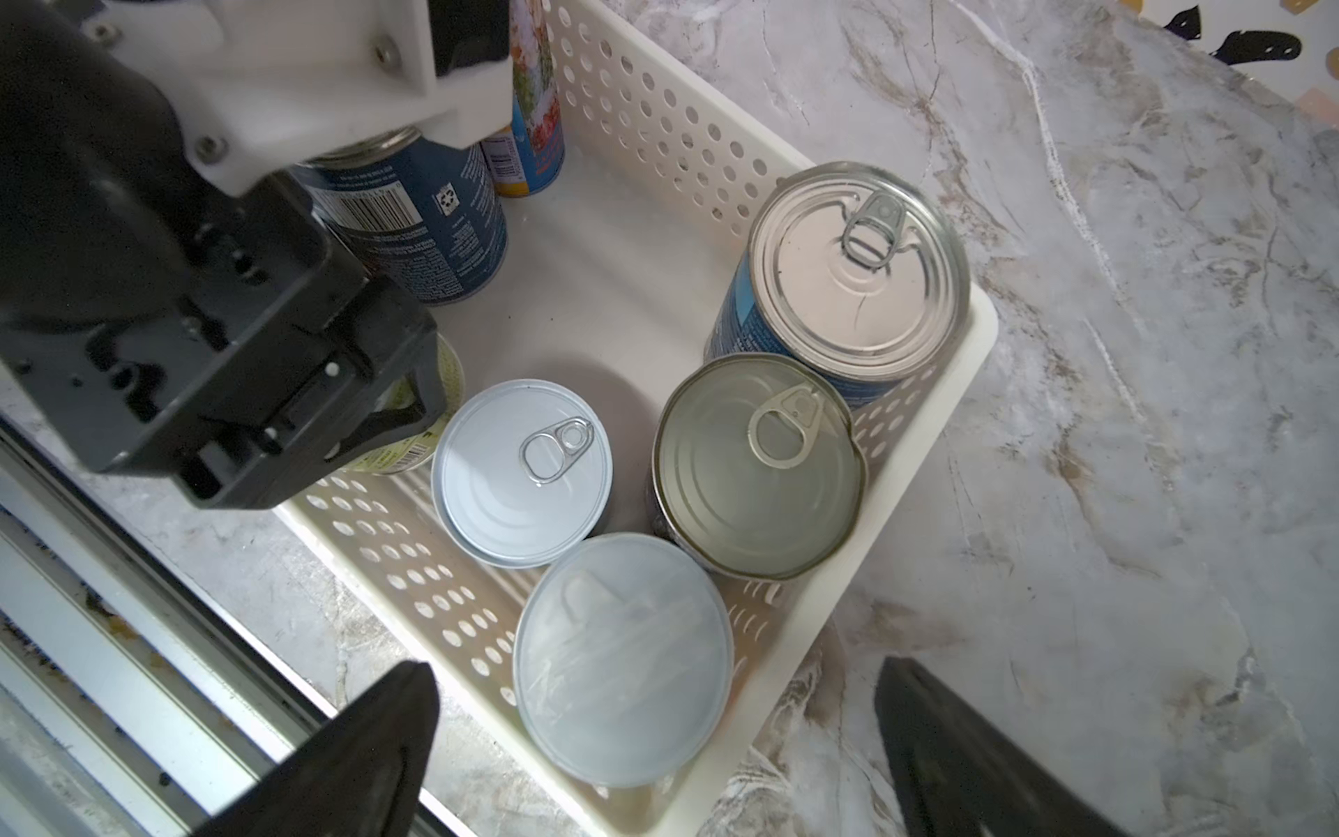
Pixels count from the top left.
How wide does the hand have to open to take the pale-lidded can near (755, 486) in millimeters? Answer in a sentence.
Answer: I'd estimate 74 millimetres.
Depth check: which is nearer the camera, the pale-lidded can near (755, 486) or the basket near (593, 315)? Answer in a sentence.
Answer: The pale-lidded can is in front.
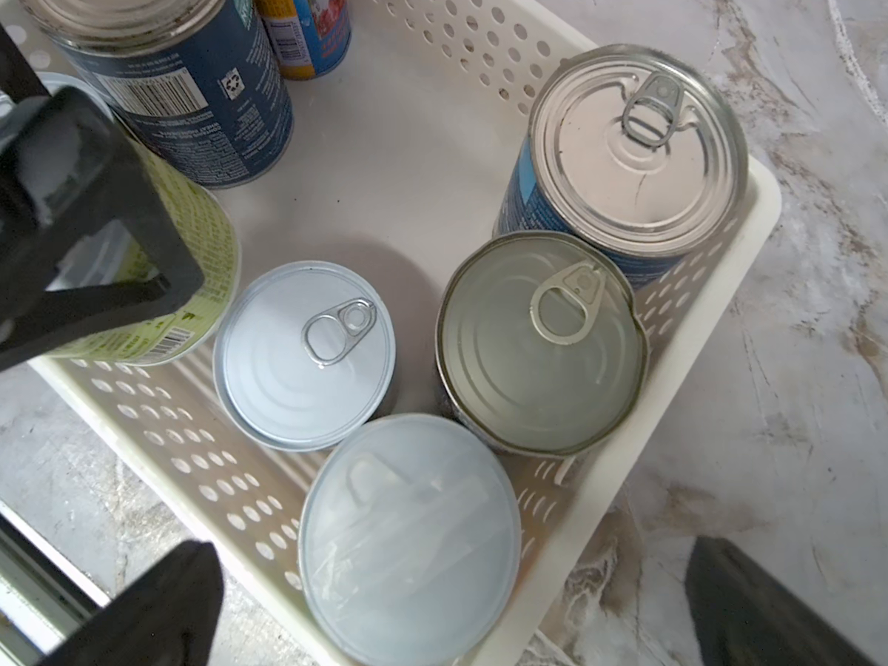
Depth check: which is nearer the camera, the basket near (381, 192) or the pale-lidded can near (544, 352)? Answer in a sentence.
Answer: The pale-lidded can is in front.
